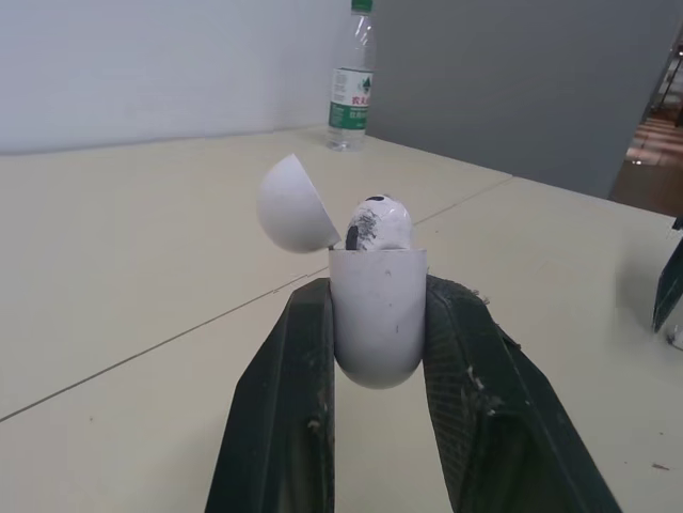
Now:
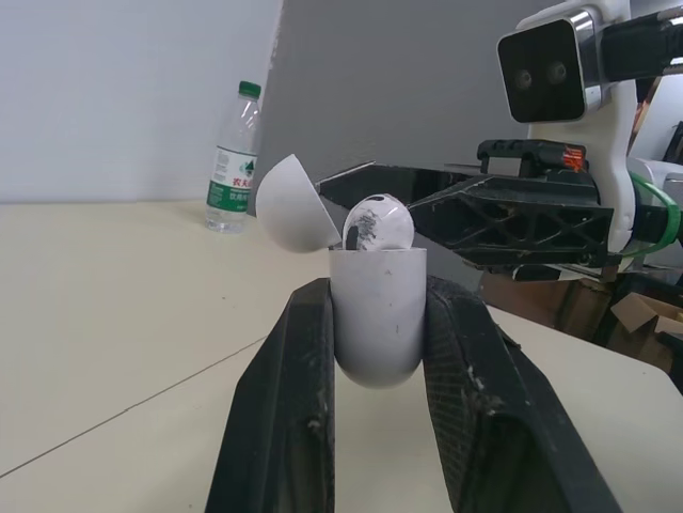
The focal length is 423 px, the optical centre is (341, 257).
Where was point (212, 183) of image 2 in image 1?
[333, 104]
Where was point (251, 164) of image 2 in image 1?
[367, 80]
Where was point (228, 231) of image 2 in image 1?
[350, 149]
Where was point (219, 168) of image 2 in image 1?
[338, 88]
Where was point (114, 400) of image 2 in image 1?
[287, 272]
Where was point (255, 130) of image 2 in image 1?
[370, 46]
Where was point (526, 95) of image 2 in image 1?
out of view
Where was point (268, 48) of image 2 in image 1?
out of view
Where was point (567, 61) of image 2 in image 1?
out of view
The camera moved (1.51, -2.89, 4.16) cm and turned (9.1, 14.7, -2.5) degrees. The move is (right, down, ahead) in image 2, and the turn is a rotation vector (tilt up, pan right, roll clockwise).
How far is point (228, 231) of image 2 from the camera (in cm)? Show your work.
Match in image 1: (350, 149)
Lens distortion: small
Without the rotation = (350, 149) rotated by (-9.1, -14.7, 2.5) degrees = (244, 215)
Parallax in x = 244 - 228 = 16 px
Pixels from centre = 244 - 341 = -97 px
Depth = (focal length * move right - pixels from centre * move ahead) / parallax = (423 * 1.51 - (-97) * 4.16) / 16 = (638.73 - (-403.52)) / 16 = 1042.25 / 16 = 65.1 cm
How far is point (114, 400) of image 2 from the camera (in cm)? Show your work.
Match in image 1: (287, 272)
Lens distortion: small
Without the rotation = (287, 272) rotated by (-9.1, -14.7, 2.5) degrees = (166, 339)
Parallax in y = 339 - 400 = -61 px
Pixels from centre = 339 - 257 = 82 px
Depth = (focal length * move down - pixels from centre * move ahead) / parallax = (423 * (-2.89) - 82 * 4.16) / (-61) = (-1222.47 - 341.12) / (-61) = -1563.59 / (-61) = 25.6 cm
